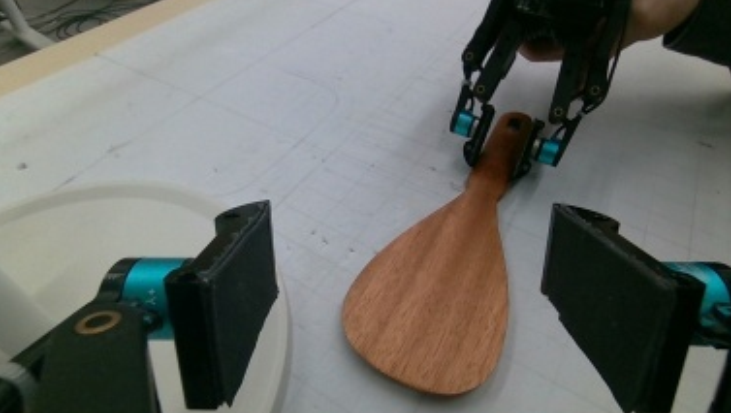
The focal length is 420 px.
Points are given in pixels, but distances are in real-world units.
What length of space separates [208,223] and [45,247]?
8.2 centimetres

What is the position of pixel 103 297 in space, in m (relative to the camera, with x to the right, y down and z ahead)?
(-0.048, 0.017, 0.077)

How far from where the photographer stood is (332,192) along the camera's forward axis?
0.867 feet

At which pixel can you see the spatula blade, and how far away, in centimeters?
(437, 305), 20.3 centimeters

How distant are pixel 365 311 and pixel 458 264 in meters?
0.06

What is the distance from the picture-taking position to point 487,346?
0.623 feet

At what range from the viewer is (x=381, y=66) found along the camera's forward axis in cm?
37.1

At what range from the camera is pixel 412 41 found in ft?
1.32

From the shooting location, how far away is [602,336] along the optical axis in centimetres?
8.2

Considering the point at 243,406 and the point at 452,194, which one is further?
the point at 452,194

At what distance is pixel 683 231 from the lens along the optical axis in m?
0.25

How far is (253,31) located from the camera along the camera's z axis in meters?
0.41

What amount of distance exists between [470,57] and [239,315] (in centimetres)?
24.0

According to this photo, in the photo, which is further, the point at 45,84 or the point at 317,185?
the point at 45,84

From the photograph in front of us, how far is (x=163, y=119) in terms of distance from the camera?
0.31 meters

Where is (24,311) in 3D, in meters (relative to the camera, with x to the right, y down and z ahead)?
(-0.130, 0.040, 0.160)

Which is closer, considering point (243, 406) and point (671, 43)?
point (243, 406)

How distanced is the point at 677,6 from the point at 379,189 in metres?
0.22
